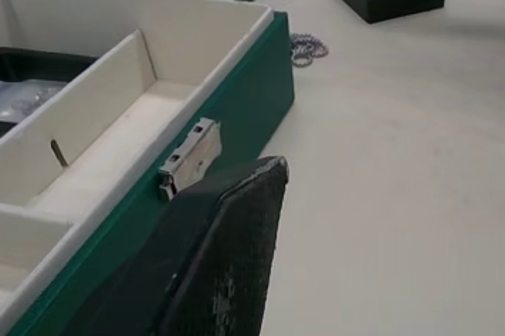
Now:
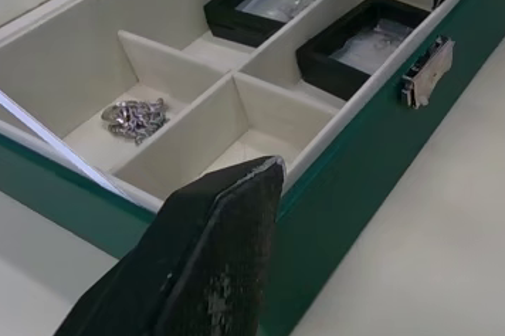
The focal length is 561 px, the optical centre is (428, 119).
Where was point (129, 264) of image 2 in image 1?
on the gripper
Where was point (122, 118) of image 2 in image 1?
out of view
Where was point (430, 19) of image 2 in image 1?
[191, 100]
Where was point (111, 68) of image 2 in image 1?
out of view
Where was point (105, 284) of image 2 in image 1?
on the gripper
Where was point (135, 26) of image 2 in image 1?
out of view
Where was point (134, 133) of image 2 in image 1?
out of view
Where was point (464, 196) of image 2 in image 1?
hidden
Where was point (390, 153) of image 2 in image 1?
hidden
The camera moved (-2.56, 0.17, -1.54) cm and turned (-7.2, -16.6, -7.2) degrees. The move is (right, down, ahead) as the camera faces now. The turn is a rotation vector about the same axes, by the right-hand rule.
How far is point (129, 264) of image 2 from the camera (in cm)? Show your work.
In image 1: it moves with the camera, so can't triangulate
Depth: about 6.3 cm
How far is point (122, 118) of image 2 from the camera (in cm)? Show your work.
In image 1: out of view, so can't triangulate
Depth: about 27.2 cm
